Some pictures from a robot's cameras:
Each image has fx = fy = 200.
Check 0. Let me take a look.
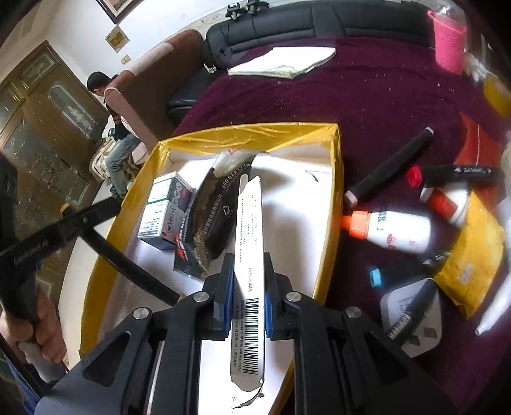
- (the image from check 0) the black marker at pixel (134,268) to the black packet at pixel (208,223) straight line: 0.07 metres
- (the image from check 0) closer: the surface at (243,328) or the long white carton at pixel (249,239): the surface at (243,328)
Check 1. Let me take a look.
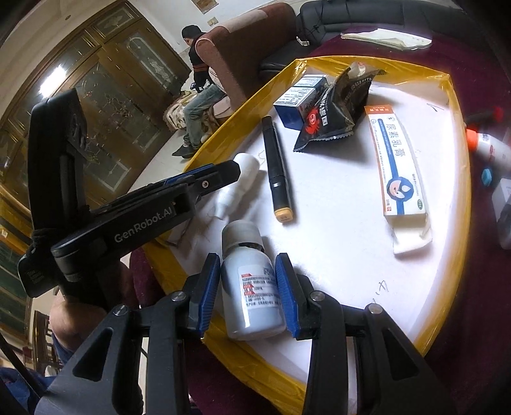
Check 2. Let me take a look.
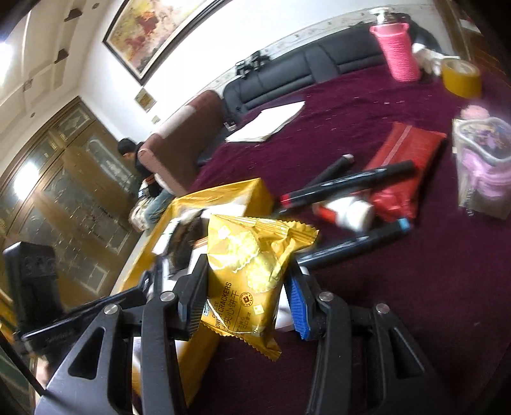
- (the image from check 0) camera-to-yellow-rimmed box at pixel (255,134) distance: 0.19 metres
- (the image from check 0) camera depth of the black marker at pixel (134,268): 0.14 metres
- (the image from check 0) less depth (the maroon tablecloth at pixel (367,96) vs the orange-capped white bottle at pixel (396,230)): the orange-capped white bottle
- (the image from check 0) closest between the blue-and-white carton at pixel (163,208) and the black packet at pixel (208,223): the black packet
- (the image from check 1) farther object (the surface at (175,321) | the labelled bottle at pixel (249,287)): the labelled bottle at pixel (249,287)
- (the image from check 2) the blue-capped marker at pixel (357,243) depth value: 0.16 metres
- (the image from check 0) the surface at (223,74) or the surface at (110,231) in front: the surface at (110,231)
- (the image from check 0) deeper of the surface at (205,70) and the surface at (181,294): the surface at (205,70)
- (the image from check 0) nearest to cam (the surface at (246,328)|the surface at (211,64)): the surface at (246,328)
